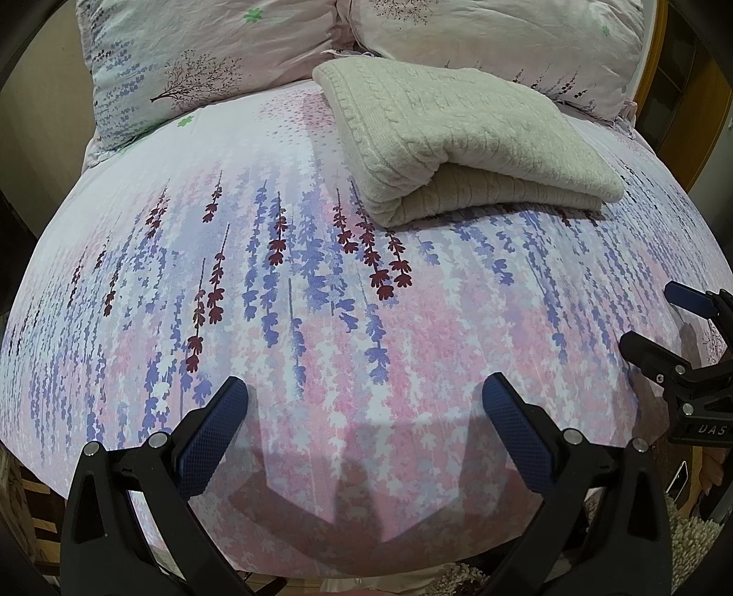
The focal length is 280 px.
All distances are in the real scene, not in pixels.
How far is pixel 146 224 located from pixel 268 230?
0.114 meters

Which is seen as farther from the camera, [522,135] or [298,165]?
[298,165]

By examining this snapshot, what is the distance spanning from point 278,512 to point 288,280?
10.8 cm

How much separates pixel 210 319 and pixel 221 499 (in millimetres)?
87

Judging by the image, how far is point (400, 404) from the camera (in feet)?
0.351

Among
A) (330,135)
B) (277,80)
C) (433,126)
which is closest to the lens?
(433,126)

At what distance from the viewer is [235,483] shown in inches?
3.49

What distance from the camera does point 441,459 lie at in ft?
0.311

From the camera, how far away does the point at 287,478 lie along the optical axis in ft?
0.300

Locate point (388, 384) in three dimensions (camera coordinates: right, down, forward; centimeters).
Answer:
(0.9, 3.5, 11.1)

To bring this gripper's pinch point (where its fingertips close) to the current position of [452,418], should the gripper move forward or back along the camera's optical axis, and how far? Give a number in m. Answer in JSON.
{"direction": "back", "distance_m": 0.028}

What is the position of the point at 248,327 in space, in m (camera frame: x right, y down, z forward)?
(-0.055, 0.014, 0.125)

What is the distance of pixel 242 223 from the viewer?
0.522 feet

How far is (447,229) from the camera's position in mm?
151

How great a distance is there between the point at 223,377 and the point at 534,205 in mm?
212

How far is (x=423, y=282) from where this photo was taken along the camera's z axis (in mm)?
135

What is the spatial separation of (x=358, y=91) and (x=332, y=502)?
214 millimetres

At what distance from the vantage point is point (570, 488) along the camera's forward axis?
40 millimetres

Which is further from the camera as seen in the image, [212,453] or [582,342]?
[582,342]

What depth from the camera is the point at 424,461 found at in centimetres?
9.5

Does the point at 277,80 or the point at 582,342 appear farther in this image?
the point at 277,80

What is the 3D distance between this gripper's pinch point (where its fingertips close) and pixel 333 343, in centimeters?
2.2

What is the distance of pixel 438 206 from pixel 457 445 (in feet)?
0.397

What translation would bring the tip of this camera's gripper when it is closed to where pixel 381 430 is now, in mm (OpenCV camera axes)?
(7, 17, -29)

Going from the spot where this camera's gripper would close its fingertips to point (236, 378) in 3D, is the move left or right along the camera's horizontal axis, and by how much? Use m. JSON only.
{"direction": "left", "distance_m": 0.051}

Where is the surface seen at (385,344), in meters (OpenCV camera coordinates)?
(0.009, 0.020, 0.120)

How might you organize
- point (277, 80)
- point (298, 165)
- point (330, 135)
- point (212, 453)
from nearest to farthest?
point (212, 453) → point (298, 165) → point (330, 135) → point (277, 80)
